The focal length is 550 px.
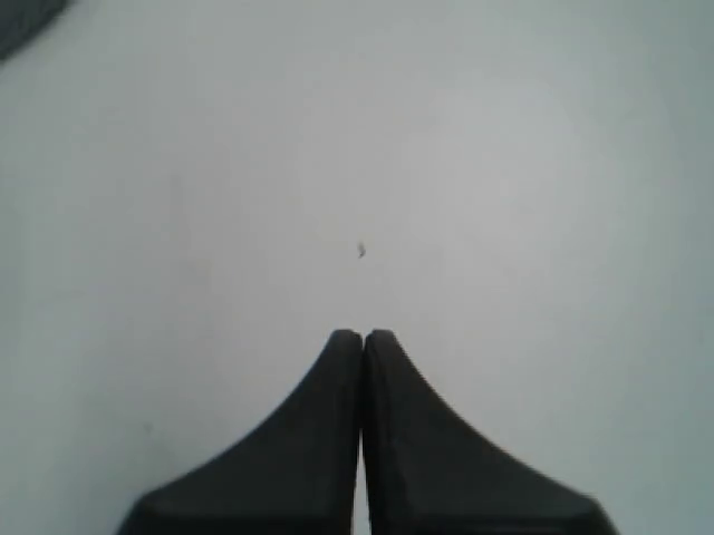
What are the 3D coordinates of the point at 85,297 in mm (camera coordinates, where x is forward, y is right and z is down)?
(292, -143, 27)

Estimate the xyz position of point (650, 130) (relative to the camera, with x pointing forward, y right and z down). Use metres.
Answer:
(0.296, 0.158, -0.061)

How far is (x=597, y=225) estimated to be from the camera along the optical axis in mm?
289

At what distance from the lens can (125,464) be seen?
0.274 metres

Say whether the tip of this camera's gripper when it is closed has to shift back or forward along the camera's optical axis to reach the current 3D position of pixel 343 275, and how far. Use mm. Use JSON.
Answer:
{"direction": "forward", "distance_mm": 168}

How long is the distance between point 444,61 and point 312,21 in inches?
3.08

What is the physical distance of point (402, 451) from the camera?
6.9 cm

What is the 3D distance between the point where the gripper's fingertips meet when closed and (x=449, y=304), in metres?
0.171

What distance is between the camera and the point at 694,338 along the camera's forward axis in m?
0.277

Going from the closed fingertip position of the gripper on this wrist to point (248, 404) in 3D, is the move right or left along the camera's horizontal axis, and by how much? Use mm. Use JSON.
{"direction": "left", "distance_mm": 56}

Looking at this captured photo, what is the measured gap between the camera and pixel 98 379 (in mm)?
284

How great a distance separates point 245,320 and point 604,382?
7.19 inches

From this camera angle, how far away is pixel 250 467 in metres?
0.064

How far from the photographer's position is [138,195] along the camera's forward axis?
0.990ft

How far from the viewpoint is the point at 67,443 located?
0.278 meters

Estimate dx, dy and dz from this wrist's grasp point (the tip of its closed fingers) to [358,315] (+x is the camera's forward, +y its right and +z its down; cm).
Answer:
(16.4, 0.0, 0.3)

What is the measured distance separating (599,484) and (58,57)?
368 mm

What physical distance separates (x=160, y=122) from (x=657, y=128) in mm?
271

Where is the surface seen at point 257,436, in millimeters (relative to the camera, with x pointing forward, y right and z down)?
(74, -13, 25)

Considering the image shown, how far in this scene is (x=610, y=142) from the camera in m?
0.296

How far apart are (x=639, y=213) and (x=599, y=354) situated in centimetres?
7.7

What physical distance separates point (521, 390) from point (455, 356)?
0.118 ft
